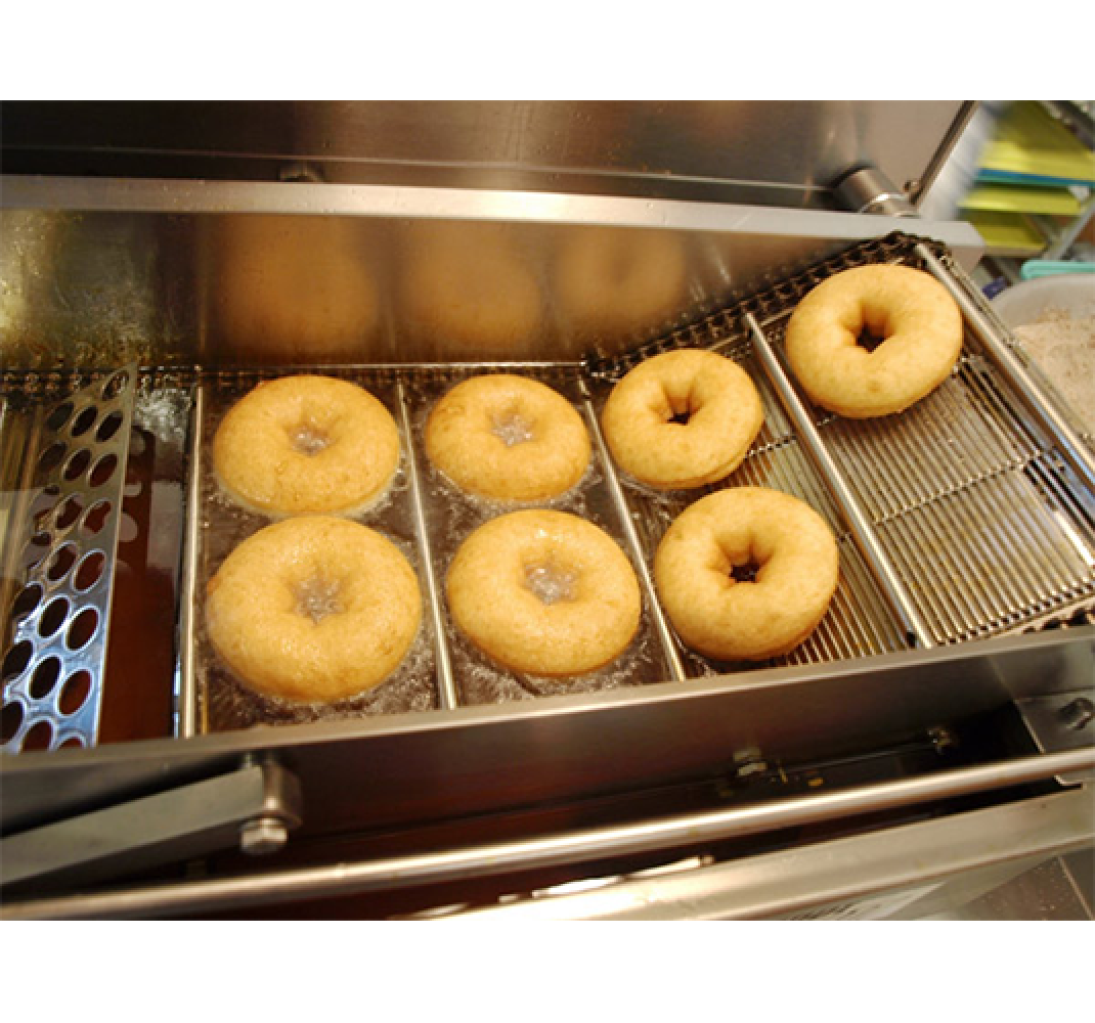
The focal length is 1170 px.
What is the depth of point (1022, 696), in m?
0.530
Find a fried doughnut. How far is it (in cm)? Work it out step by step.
Position in the image: (314, 610)
Opposite edges: (207, 618), (420, 598)
Size in the image = √((420 − 207)² + (618 − 598)²) = 214 px
True size ≈ 9.3 cm
Depth = focal length × true size / size in the image = 1170 × 9.3 / 214 = 50.8 cm
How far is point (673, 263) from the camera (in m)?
0.606
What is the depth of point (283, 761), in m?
0.430
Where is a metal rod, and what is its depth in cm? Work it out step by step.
Position in the image: (188, 579)
Opposite edges: (182, 737), (199, 382)
Size in the image = √((199 − 182)² + (737 − 382)²) = 355 px
True size ≈ 15.8 cm
Depth = focal length × true size / size in the image = 1170 × 15.8 / 355 = 52.1 cm
